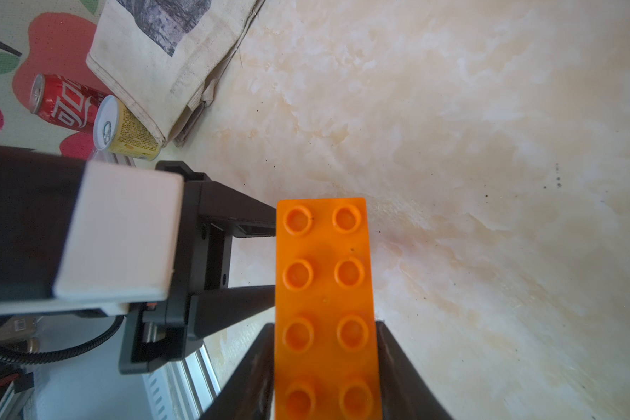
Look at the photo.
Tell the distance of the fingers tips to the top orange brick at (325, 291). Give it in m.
The fingertips are 0.028 m from the top orange brick at (325, 291).
